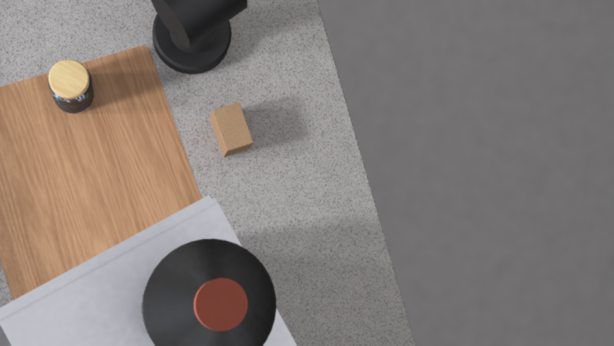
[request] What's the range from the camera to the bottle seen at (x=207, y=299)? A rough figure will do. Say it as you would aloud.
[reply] Fifty-one centimetres.
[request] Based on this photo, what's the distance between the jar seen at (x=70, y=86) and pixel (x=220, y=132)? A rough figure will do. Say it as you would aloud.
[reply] Twenty-four centimetres.
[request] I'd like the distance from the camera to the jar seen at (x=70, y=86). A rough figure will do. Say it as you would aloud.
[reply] One hundred thirty-one centimetres.
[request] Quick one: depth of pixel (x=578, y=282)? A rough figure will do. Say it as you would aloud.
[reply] Two hundred forty-six centimetres.
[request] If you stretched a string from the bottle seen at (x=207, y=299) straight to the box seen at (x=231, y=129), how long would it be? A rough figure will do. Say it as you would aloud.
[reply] Ninety-one centimetres.
